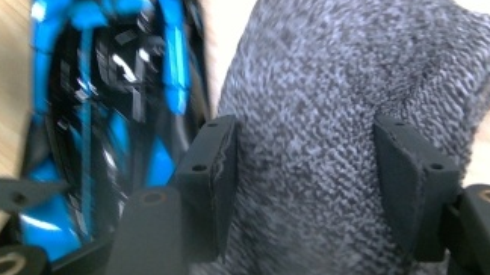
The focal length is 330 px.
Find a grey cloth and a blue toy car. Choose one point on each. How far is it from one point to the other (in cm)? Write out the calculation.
Grey cloth: pixel (363, 46), depth ≈ 9.4 cm
Blue toy car: pixel (121, 114), depth ≈ 10.8 cm
Offset across the image ≈ 7.9 cm
Depth offset = 10.8 − 9.4 = 1.4 cm
Total distance = √(offset across the image² + depth offset²) = √(7.9² + 1.4²) = 8.0 cm
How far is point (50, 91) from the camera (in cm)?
11.7
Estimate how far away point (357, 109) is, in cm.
9.4
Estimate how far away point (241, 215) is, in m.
0.092
